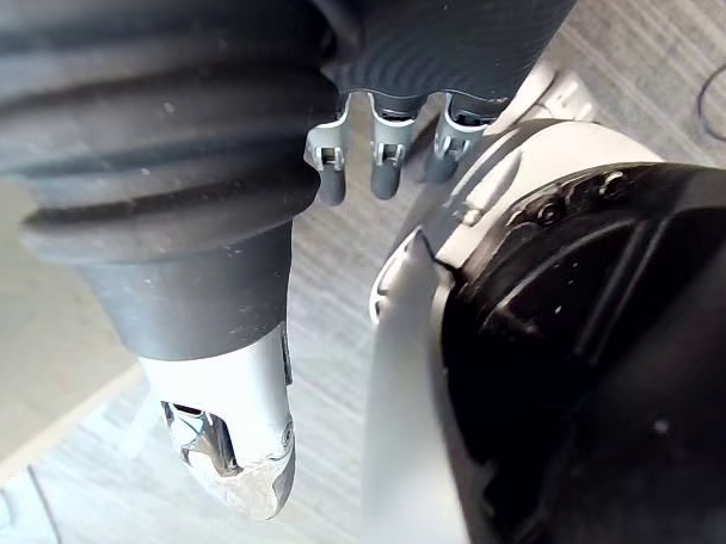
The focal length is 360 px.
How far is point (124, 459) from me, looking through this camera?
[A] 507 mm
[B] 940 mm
[B] 940 mm
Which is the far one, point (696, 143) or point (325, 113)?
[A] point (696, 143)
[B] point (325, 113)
[A] point (696, 143)
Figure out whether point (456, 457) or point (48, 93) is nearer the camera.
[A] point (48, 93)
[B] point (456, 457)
[A] point (48, 93)
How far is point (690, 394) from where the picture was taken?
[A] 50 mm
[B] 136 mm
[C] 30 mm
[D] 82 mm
[D] 82 mm
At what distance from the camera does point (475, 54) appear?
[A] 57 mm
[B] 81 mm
[B] 81 mm
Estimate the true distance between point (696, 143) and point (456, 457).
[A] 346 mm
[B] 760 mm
[B] 760 mm
